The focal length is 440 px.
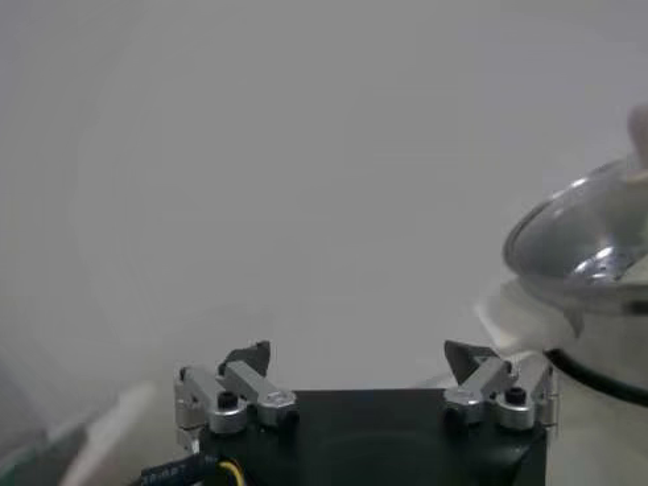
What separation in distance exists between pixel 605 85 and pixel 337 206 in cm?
38.2

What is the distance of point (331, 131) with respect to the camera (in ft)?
1.961

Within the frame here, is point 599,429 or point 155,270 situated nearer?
point 599,429

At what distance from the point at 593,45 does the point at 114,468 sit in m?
0.943

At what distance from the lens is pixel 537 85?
563 mm

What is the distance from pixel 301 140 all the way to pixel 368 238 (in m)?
0.164

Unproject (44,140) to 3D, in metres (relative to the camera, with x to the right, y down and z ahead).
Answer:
(-0.411, -0.150, 0.644)

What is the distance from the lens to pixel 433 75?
0.574 meters

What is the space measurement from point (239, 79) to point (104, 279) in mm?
360

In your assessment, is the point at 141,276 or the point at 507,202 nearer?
the point at 507,202

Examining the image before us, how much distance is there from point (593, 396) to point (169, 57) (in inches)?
24.47

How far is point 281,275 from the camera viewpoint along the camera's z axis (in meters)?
0.636

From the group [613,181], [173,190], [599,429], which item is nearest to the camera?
[599,429]

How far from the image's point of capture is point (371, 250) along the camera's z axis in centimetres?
61.8

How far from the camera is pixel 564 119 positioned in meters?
0.566

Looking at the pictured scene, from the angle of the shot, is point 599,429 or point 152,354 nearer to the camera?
point 599,429

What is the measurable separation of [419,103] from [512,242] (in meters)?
0.300

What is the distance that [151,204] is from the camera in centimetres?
64.0

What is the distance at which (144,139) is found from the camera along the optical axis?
0.627 meters

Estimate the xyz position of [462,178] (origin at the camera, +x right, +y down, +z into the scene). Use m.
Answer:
(0.188, -0.087, 0.590)

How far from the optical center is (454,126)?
580mm

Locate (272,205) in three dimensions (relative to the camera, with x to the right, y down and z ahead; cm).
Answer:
(-7.3, -5.3, 62.1)

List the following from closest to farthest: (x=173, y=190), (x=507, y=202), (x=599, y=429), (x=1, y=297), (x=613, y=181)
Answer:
(x=599, y=429), (x=613, y=181), (x=507, y=202), (x=173, y=190), (x=1, y=297)
